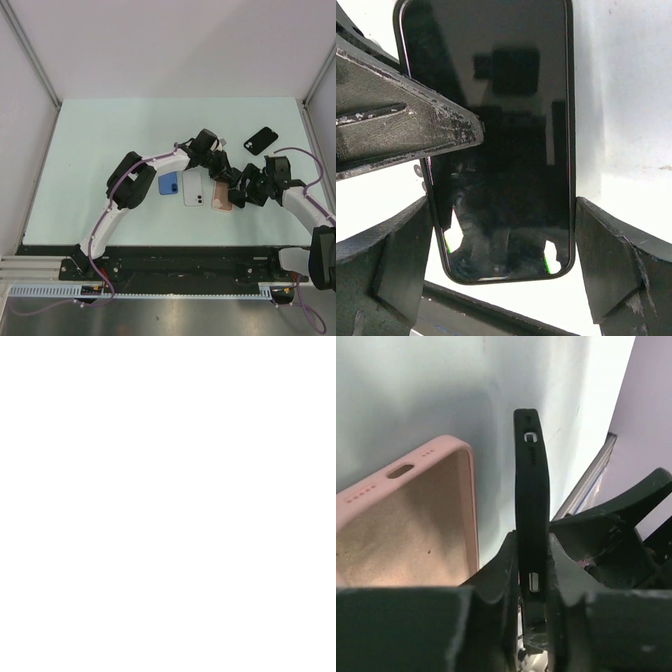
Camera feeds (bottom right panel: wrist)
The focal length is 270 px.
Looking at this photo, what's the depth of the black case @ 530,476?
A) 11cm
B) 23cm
A
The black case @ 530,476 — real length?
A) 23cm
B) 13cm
B
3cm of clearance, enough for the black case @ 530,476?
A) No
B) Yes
B
